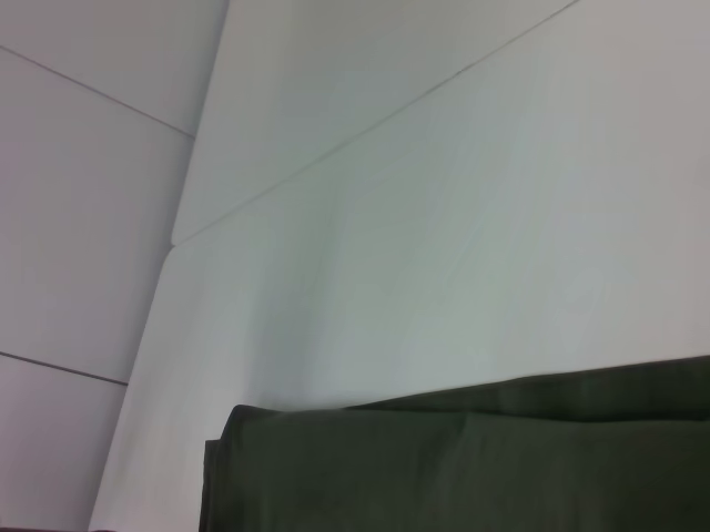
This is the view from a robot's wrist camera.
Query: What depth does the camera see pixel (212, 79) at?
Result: 109.0 centimetres
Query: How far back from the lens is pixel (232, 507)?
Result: 54.7 centimetres
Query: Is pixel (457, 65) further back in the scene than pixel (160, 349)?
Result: no
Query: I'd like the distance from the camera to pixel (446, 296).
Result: 43.1 centimetres
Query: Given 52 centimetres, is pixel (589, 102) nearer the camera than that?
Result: yes
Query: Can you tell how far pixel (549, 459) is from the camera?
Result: 32.4 centimetres
